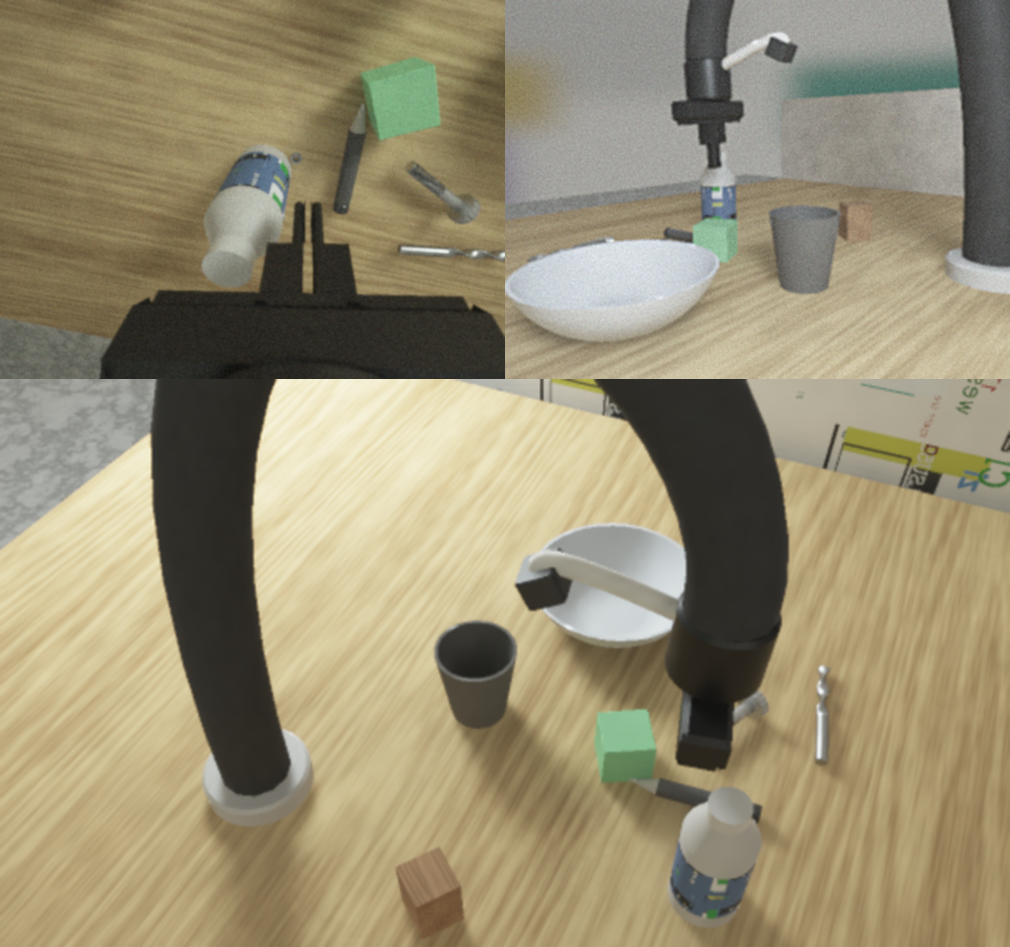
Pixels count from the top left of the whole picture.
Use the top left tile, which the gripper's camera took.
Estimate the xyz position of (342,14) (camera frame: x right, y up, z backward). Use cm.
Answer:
(6.7, 13.0, -19.1)

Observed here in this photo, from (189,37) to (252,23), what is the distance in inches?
2.08

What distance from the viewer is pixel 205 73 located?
0.24m

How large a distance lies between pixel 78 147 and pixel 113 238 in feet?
0.38

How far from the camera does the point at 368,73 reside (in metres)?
0.20

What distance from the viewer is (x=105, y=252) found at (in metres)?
0.39

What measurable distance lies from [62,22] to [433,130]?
0.32 m

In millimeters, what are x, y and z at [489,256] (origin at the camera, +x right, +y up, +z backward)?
(246, -69, -264)

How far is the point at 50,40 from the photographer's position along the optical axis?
0.26 metres

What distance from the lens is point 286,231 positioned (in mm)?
314

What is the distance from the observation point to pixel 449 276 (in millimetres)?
301

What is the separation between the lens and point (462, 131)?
214 millimetres

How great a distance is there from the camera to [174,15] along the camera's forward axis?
0.22 metres

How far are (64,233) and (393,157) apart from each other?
0.38 m
